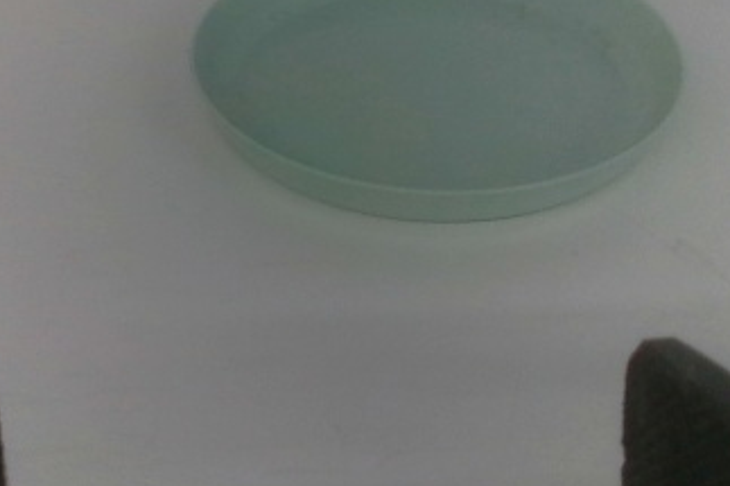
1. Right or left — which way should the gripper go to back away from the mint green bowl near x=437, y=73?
left
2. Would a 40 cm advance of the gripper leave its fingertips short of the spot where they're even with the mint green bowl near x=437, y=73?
No.
